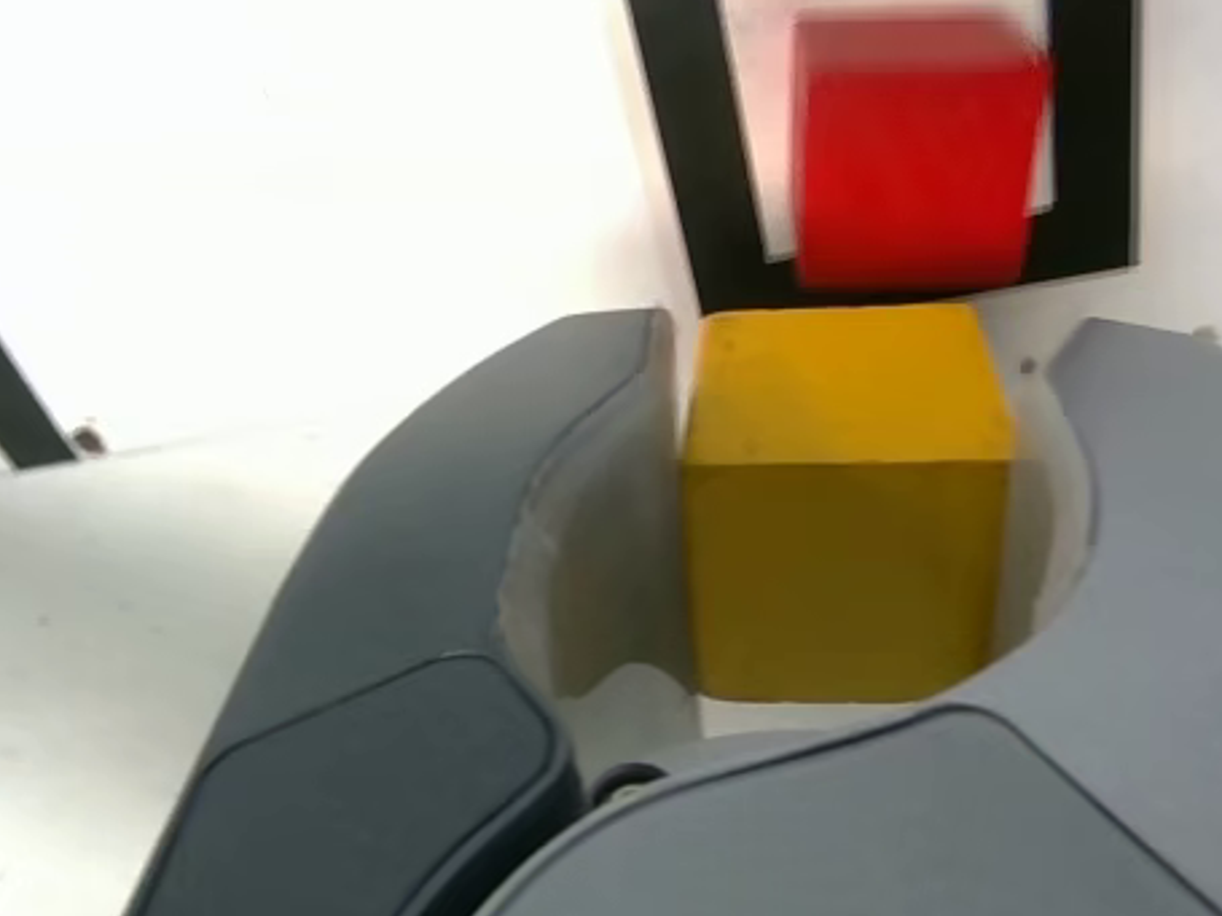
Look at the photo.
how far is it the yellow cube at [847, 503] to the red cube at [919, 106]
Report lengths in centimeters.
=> 8.8
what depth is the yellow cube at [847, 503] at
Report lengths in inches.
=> 4.6
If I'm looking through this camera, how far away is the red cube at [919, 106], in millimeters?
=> 175
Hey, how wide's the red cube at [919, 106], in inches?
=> 1.6
